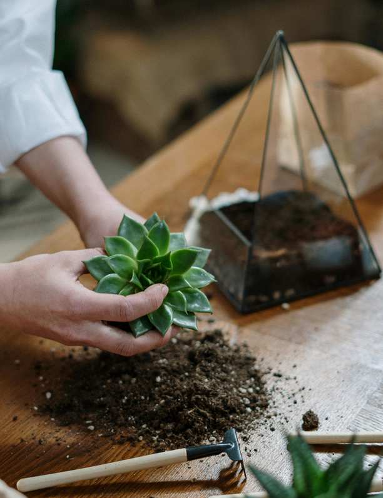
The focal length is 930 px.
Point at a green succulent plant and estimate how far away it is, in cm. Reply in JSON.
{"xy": [153, 267], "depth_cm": 76.2}
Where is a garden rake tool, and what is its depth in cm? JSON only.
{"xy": [137, 464], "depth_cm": 71.4}
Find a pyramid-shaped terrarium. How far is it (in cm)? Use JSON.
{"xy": [280, 199], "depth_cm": 91.5}
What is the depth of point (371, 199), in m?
1.028
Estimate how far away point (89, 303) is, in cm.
73.2
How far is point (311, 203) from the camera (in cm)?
92.8
